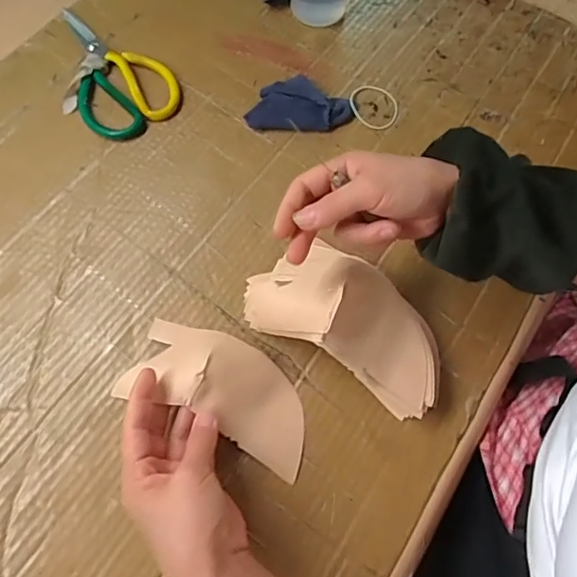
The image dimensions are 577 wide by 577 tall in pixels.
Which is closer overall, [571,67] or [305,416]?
[305,416]

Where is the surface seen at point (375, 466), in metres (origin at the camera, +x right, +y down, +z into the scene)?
(0.071, 0.135, 0.442)

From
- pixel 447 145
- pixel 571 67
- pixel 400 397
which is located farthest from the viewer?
pixel 571 67

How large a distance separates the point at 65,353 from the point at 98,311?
0.04 m

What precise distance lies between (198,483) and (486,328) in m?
0.27

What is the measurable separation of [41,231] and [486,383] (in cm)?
42.7

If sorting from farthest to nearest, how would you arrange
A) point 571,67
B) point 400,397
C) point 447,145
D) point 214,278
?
1. point 571,67
2. point 214,278
3. point 400,397
4. point 447,145

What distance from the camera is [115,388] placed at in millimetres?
463

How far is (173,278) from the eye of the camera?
49.1 centimetres

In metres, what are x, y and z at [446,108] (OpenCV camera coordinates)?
(0.175, -0.201, 0.541)

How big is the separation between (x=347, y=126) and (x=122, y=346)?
30.2cm

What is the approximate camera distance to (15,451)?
0.46m

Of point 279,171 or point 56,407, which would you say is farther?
point 279,171

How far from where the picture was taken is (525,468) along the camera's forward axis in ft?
1.35

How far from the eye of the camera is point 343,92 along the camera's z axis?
1.814ft

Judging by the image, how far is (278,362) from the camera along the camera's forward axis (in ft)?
1.53

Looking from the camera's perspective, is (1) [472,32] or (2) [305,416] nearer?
(2) [305,416]

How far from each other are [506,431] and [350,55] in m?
0.42

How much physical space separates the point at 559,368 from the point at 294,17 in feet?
1.53

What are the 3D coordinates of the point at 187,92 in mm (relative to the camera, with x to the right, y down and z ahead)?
(-110, -216, 549)

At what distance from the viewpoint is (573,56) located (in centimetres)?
55.2

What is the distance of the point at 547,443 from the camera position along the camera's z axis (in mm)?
379

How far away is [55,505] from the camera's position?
1.456 ft
